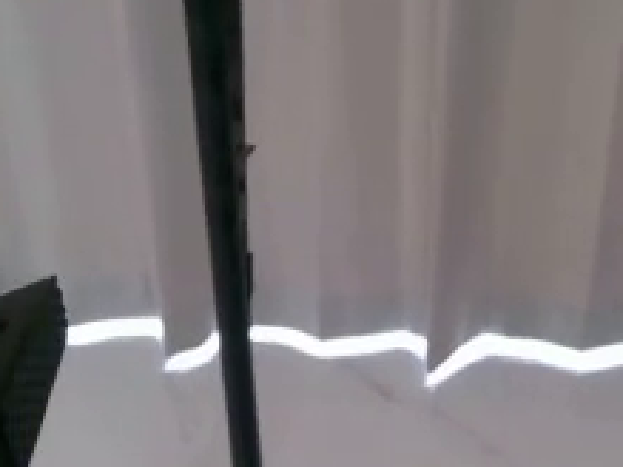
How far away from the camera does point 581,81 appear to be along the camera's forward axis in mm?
1291

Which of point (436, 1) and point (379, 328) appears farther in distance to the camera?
point (379, 328)

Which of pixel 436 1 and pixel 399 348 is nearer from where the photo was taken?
pixel 436 1

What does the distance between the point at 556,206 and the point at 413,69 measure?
297mm

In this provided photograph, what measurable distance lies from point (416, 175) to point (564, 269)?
0.28 m

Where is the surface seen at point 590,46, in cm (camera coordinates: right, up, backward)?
(38.0, 25.0, -126.8)

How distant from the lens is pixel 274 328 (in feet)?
4.97

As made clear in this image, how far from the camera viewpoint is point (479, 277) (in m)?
1.45

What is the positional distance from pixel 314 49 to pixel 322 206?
23.7cm

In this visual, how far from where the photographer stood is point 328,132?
136.8cm

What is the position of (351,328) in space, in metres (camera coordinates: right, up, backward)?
(0.069, -0.158, -1.507)

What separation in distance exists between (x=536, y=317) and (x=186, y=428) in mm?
580

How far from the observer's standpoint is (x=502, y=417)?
1348mm

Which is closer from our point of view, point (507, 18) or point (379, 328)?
point (507, 18)

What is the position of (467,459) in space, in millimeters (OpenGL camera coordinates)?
(223, -319, -1269)

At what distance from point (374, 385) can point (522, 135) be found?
1.429ft

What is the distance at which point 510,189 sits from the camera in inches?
54.46

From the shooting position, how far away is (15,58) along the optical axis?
1364mm

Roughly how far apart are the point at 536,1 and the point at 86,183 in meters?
0.71

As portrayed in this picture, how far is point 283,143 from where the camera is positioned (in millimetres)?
1387

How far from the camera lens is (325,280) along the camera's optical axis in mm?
1475
